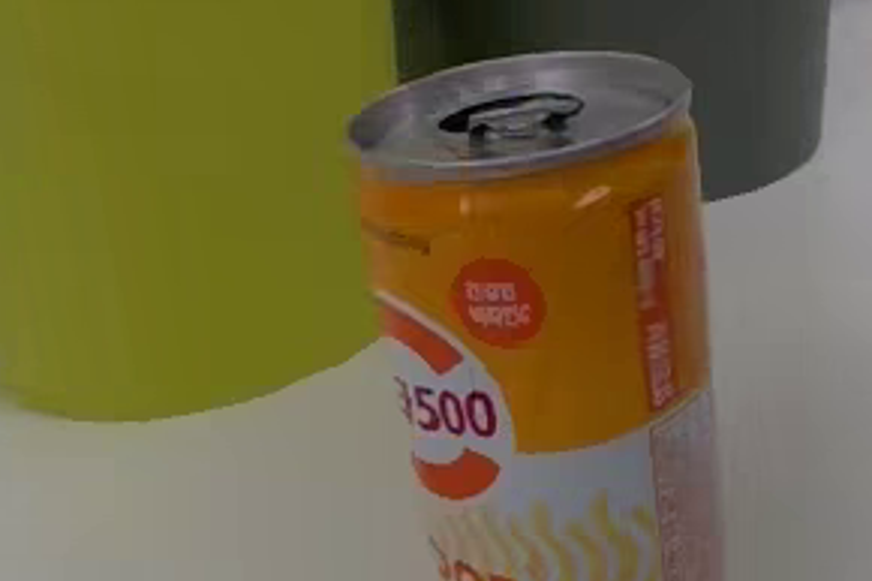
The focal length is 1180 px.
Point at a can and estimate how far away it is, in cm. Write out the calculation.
Location: (545, 444)
Opposite edges: (411, 456), (711, 427)
Apparent size = sqrt((711 - 411)**2 + (456 - 427)**2) = 301 px
Actual size ~ 4.8 cm
Depth = focal length * actual size / apparent size = 1180 * 4.8 / 301 = 18.8 cm
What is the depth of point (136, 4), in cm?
31.5
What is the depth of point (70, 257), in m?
0.348
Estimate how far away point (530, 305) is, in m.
0.163
